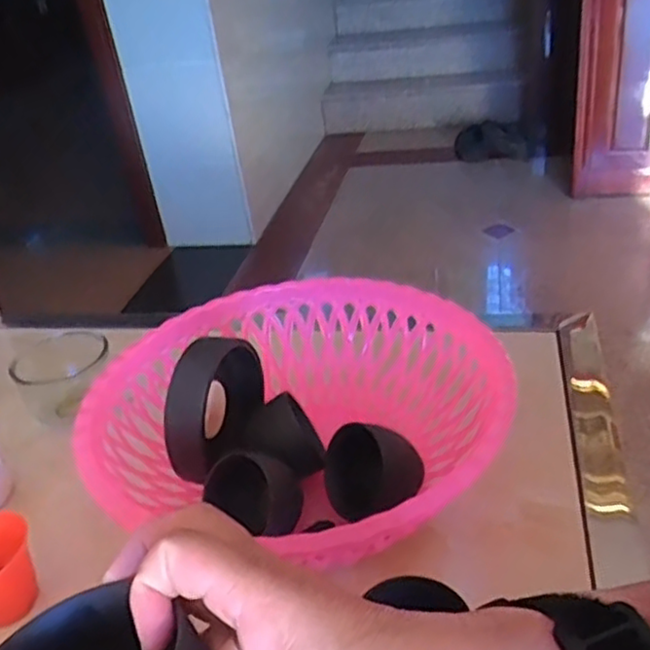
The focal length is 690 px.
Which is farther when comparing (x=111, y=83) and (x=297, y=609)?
(x=111, y=83)

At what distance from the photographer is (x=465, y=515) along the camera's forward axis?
0.43 meters

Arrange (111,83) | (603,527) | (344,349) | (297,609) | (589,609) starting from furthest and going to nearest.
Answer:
(111,83), (603,527), (344,349), (589,609), (297,609)

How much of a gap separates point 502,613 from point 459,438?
188mm

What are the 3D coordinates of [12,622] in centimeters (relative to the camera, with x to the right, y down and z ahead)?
(-18.1, 17.2, 39.9)

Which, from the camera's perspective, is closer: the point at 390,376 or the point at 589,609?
the point at 589,609

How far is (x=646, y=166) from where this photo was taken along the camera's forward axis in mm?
2259

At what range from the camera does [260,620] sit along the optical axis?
0.23 m

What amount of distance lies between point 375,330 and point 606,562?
2.734ft

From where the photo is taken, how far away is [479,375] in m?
0.45

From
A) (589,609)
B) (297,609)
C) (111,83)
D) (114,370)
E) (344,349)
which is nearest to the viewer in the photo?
(297,609)

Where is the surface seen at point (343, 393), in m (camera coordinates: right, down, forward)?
(0.014, 0.053, 0.531)

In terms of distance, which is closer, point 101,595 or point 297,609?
point 297,609

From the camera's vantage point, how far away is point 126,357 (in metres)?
0.49

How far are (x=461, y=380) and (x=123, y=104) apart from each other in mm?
2158

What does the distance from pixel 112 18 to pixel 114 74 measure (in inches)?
6.62

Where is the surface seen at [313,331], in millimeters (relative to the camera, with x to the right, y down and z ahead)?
(-9, 5, 551)

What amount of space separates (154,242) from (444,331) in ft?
7.58

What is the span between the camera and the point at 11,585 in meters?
0.40

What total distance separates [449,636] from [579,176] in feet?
8.24

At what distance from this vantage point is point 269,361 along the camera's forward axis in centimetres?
54.4

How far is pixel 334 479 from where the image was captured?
16.97 inches

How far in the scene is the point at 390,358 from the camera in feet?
1.72
